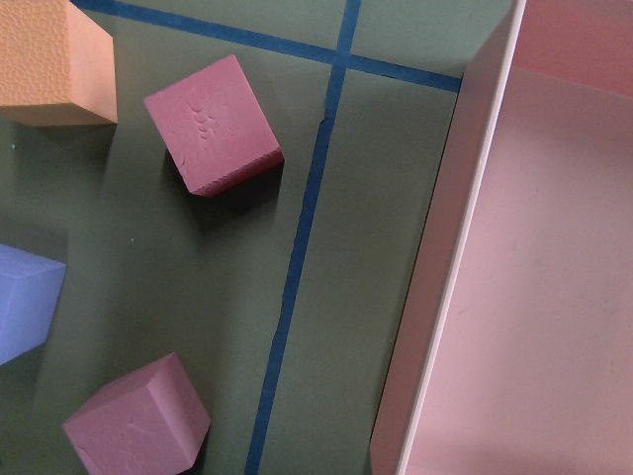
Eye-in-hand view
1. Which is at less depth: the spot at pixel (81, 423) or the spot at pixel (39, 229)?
The spot at pixel (81, 423) is closest.
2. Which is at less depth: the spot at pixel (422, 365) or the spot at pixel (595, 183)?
The spot at pixel (422, 365) is closest.
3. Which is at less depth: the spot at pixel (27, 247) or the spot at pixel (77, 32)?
The spot at pixel (77, 32) is closest.
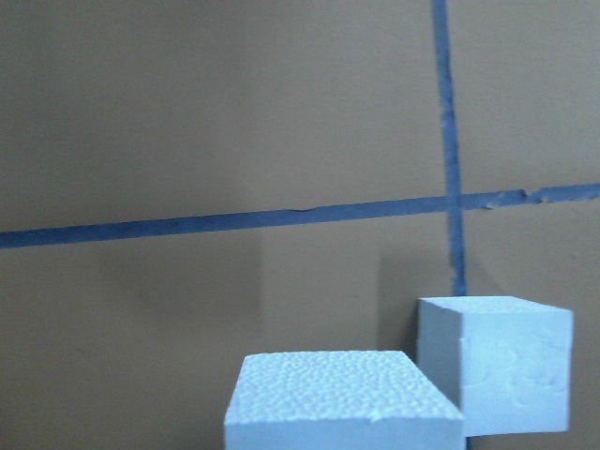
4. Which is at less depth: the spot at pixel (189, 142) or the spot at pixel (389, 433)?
The spot at pixel (389, 433) is closest.
